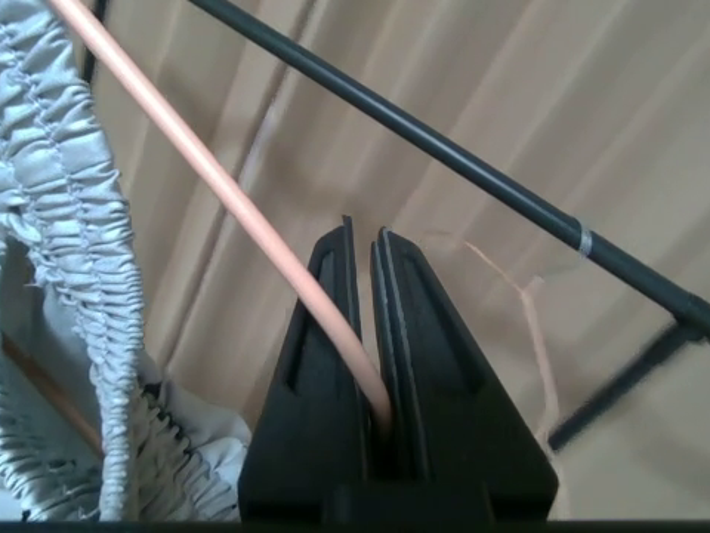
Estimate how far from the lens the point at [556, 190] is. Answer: About 68.2 cm from the camera.
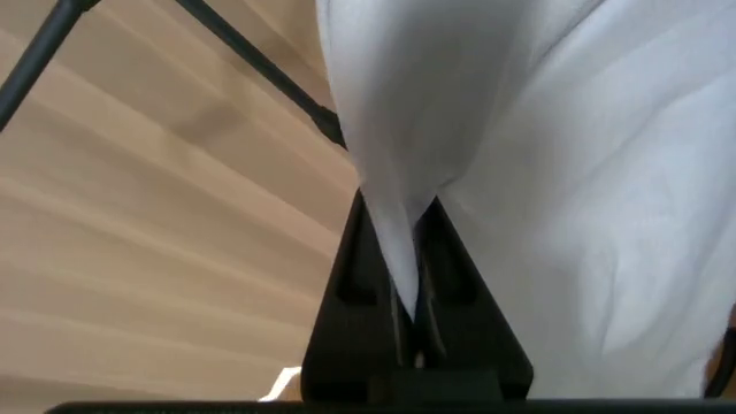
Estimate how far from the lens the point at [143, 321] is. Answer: About 92.5 cm from the camera.
